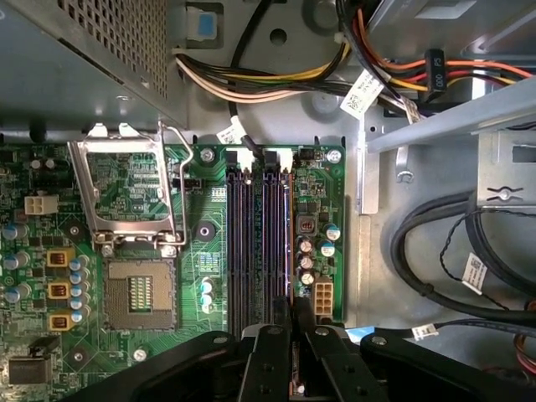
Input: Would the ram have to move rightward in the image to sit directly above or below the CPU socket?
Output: no
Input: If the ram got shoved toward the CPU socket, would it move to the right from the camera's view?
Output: no
